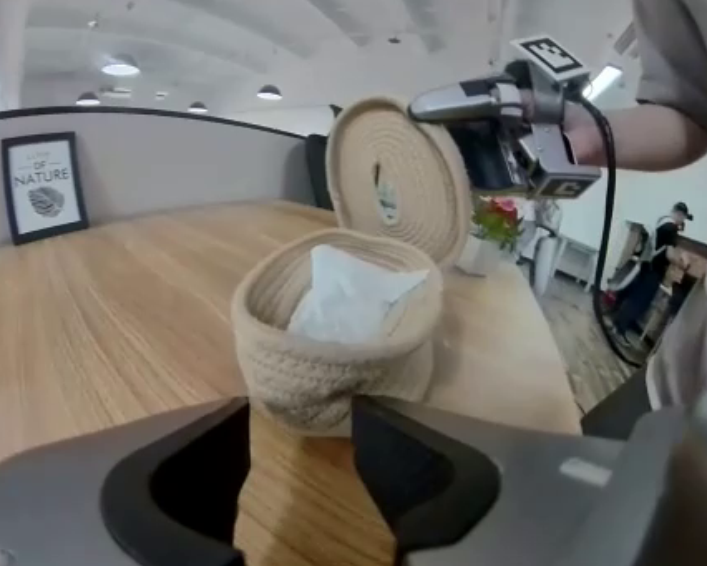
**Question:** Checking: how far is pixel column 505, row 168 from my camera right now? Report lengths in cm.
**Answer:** I'd say 23.7 cm.

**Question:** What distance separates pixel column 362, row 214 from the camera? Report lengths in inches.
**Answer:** The depth is 12.3 in.

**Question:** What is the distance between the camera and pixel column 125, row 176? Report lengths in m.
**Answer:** I'd say 0.392 m.

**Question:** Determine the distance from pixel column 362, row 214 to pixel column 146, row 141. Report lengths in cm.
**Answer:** I'd say 54.7 cm.

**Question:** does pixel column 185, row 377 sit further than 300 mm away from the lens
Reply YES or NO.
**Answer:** NO

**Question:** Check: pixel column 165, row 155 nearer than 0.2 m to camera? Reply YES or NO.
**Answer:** NO

